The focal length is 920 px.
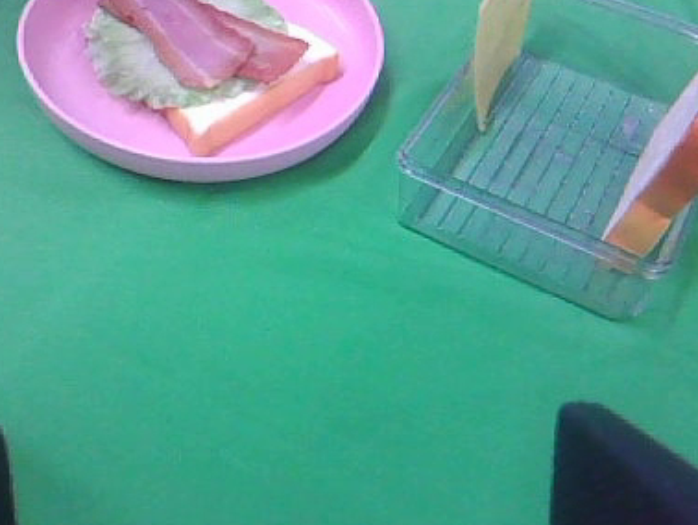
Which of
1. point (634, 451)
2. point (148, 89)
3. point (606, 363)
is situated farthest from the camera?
point (148, 89)

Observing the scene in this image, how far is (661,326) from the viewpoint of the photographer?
45.5 centimetres

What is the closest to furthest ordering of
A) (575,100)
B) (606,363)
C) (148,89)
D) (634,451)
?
(634,451)
(606,363)
(148,89)
(575,100)

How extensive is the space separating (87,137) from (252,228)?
0.096m

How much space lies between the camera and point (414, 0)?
613mm

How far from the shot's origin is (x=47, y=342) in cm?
40.7

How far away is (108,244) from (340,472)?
16.1 cm

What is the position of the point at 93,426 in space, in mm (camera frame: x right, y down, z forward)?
(-108, 69, 384)

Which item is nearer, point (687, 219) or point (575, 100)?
point (687, 219)

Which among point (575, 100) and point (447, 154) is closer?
point (447, 154)

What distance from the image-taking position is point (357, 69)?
0.532 meters

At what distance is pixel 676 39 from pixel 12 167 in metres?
0.379

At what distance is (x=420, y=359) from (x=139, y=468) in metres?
0.134

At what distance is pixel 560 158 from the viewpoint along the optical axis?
52.3 centimetres

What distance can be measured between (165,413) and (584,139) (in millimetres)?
289

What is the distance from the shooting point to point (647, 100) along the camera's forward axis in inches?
22.33

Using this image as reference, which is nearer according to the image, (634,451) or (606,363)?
(634,451)

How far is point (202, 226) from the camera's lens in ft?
1.512

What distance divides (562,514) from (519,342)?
0.322m

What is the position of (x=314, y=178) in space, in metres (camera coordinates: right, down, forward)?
(-0.018, -0.045, 0.492)

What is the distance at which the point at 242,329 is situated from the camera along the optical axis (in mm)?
424

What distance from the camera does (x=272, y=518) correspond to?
1.209 ft

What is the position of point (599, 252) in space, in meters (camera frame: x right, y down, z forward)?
(0.113, -0.005, 0.431)
